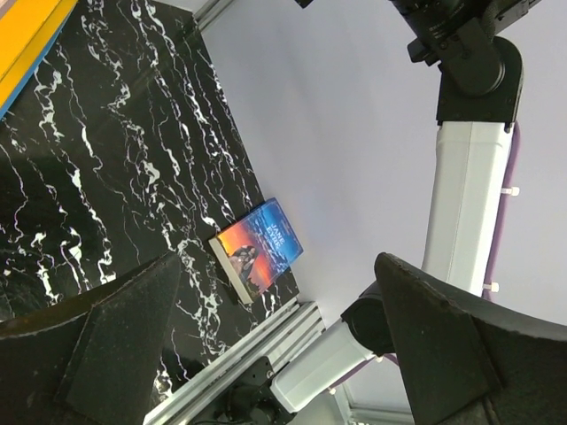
Input: Give the depth of the book near (x=259, y=247) relative to the camera. In cm, please. A rough figure will do. Tell me briefly.
Output: Close to 72 cm.
Input: Could you tell me whether the book near (x=259, y=247) would fit into a gap 40 cm wide?
Output: Yes.
Input: Estimate depth: the yellow board near (x=32, y=21). In cm, please. A rough figure will do. Answer in a sentence.
Output: The depth is 25 cm.
